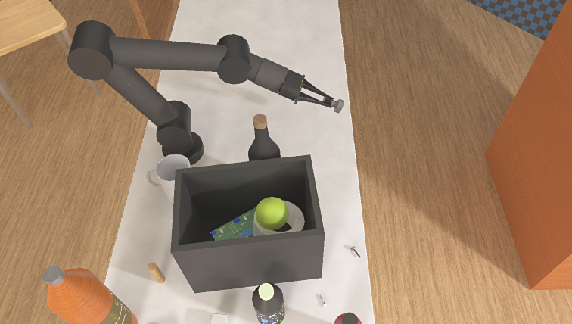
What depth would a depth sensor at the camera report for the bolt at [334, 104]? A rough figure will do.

116 cm

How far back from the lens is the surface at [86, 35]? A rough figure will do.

91 cm

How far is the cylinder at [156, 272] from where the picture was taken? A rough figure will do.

97 cm

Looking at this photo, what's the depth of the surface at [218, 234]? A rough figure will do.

100 cm

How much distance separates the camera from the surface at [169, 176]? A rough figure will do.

116 cm

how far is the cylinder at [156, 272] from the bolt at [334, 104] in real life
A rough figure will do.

62 cm

